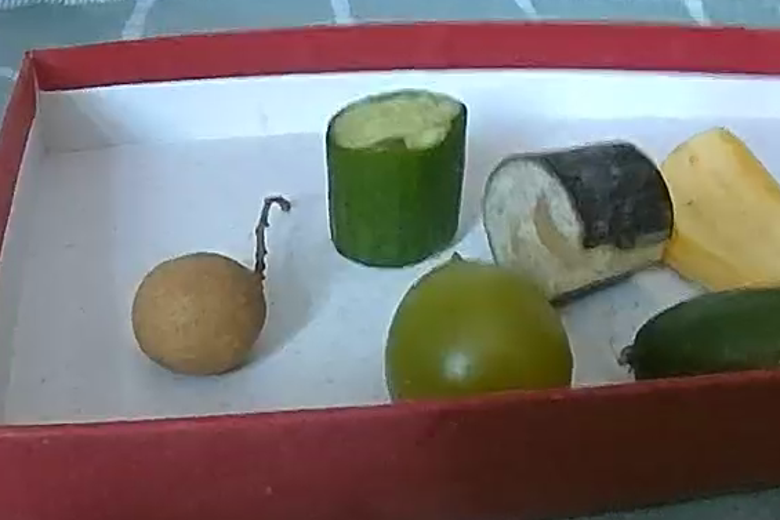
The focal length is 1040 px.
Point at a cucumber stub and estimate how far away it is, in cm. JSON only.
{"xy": [396, 145], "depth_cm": 23.4}
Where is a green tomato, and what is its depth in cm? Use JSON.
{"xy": [474, 326], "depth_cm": 18.5}
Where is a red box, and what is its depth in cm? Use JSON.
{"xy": [75, 494], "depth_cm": 16.4}
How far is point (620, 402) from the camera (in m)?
0.172
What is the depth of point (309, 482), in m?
0.171
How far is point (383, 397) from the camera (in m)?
0.217
